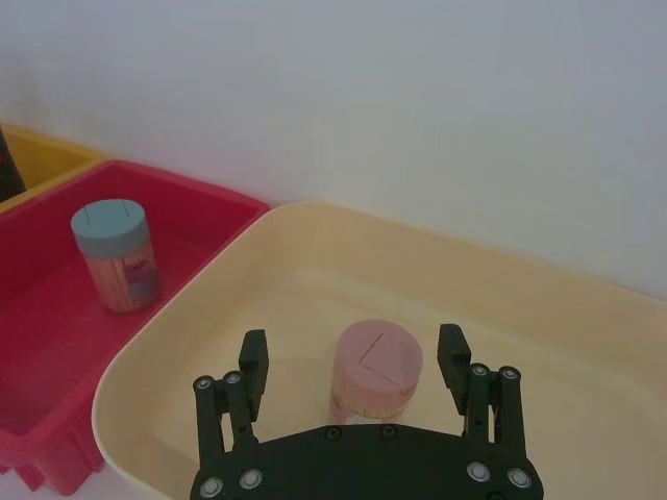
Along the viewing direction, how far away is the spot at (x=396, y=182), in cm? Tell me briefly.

Seen from the camera, the spot at (x=396, y=182) lies at a depth of 32.3 centimetres.

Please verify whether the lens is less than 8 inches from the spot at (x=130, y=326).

no

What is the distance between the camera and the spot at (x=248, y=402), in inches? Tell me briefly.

The spot at (x=248, y=402) lies at roughly 5.6 inches from the camera.

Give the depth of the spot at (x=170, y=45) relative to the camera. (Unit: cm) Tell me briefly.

The depth of the spot at (x=170, y=45) is 32.2 centimetres.

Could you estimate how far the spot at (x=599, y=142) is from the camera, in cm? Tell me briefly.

From where the picture was taken, the spot at (x=599, y=142) is about 25.4 centimetres away.

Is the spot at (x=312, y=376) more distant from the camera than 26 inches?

no

